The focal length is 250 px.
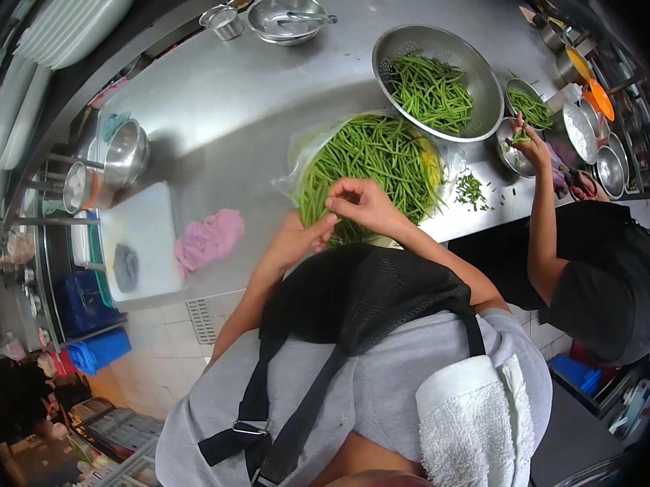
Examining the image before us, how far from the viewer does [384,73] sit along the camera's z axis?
0.51m

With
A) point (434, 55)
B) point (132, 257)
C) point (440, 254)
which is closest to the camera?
point (440, 254)

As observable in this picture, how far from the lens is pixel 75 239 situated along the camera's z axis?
146.9cm

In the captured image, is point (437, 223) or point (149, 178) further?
point (149, 178)

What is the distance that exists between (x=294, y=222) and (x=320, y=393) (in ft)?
0.90

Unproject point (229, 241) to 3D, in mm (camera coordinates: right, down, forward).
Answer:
(-252, -6, 632)

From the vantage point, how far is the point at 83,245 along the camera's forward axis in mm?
1431

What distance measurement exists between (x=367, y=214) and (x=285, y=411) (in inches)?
11.20

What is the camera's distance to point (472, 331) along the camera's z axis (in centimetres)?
18.5

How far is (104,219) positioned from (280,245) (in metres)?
0.86

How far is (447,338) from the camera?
189mm

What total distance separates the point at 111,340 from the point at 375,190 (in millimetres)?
2651

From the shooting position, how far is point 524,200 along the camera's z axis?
551mm

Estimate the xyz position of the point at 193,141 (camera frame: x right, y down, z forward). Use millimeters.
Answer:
(-403, -322, 652)

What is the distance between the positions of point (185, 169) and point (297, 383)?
712 millimetres

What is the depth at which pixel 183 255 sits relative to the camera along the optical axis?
619mm

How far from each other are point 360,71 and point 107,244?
1.05 m

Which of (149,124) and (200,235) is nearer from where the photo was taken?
(200,235)

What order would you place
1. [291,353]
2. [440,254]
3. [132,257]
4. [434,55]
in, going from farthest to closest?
[132,257] → [434,55] → [440,254] → [291,353]

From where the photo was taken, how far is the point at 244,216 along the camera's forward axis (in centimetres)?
65.4

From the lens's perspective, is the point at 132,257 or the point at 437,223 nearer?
the point at 437,223

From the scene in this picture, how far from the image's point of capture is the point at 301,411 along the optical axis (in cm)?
15.9

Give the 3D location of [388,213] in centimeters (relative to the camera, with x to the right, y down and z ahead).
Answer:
(9.5, -4.5, 36.8)
